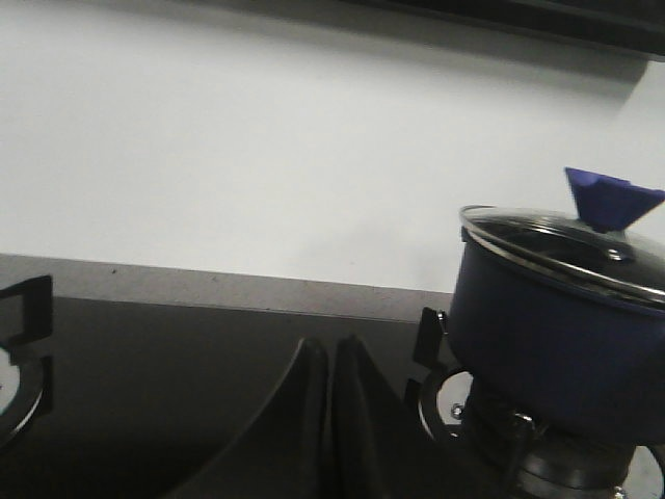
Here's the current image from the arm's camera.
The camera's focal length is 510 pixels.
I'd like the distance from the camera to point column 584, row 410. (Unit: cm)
around 28.1 centimetres
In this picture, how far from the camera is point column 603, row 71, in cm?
around 56.8 centimetres
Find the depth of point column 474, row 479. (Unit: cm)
around 6.0 centimetres
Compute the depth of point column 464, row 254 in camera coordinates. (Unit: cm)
around 34.4 centimetres
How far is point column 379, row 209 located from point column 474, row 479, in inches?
around 20.5 inches
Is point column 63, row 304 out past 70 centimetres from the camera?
no
